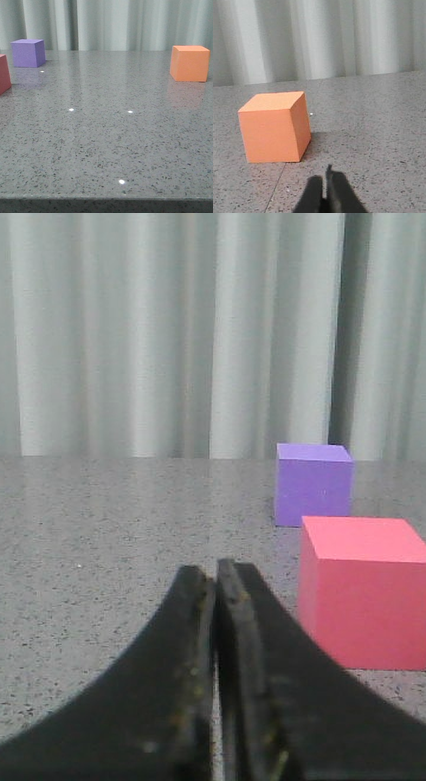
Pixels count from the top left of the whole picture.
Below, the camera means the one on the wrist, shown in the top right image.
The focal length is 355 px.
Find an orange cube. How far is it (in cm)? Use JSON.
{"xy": [273, 127], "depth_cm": 37.6}
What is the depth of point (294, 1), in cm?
69.4
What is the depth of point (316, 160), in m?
0.386
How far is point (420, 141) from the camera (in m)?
0.398
